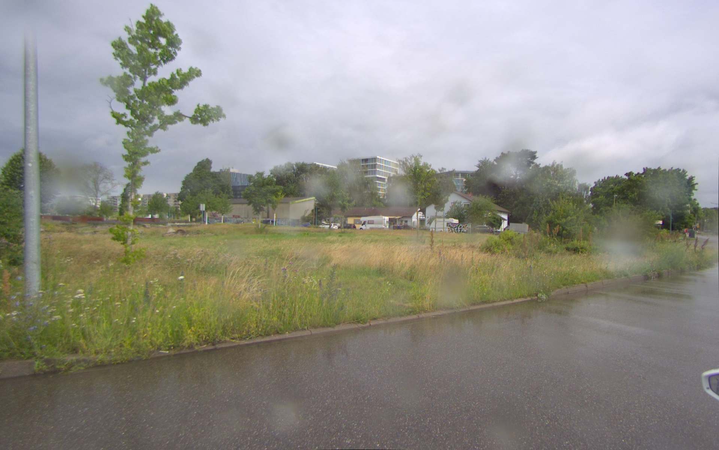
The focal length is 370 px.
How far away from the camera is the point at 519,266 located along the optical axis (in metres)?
10.2

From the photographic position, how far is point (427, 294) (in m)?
6.98

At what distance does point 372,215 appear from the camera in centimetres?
7157

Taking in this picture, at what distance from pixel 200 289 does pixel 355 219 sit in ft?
238

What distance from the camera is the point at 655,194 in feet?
165

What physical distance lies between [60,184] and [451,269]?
44733mm

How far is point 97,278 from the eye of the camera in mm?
6430

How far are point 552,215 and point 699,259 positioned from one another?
6.83m

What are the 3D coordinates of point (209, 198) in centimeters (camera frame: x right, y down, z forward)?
(-2621, -488, 6330)

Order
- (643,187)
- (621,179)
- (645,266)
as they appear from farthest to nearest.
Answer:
(621,179), (643,187), (645,266)

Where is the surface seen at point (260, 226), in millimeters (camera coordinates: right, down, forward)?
(-9542, -111, 34458)

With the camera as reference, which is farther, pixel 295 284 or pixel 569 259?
pixel 569 259

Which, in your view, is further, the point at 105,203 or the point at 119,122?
the point at 105,203

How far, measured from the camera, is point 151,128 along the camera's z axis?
7.63 m

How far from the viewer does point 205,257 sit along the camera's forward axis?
8.92 meters

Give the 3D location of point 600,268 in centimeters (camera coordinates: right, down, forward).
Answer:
(715, 117, 1106)

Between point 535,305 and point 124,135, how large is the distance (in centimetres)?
952

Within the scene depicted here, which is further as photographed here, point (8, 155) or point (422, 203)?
point (422, 203)

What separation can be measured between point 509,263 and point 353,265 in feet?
14.4

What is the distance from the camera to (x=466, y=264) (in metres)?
10.1

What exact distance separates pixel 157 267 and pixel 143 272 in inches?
62.6

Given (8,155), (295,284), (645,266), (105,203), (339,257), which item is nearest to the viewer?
(295,284)

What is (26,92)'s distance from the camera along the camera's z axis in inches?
179
